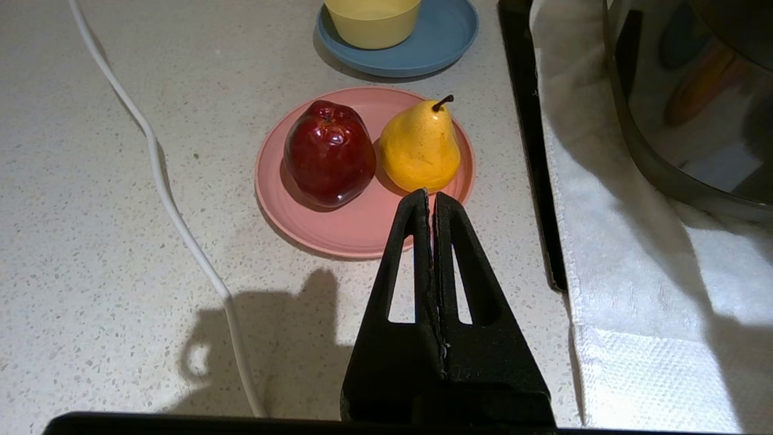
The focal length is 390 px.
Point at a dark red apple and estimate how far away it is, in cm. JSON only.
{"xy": [328, 145], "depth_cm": 27.8}
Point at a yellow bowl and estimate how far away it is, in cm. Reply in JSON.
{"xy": [374, 23], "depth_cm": 43.2}
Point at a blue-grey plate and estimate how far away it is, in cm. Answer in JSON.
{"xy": [438, 41], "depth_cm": 47.3}
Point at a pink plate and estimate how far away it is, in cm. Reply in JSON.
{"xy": [345, 231], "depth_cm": 32.3}
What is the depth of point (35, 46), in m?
0.448
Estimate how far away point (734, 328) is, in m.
0.288
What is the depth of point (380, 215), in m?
0.331
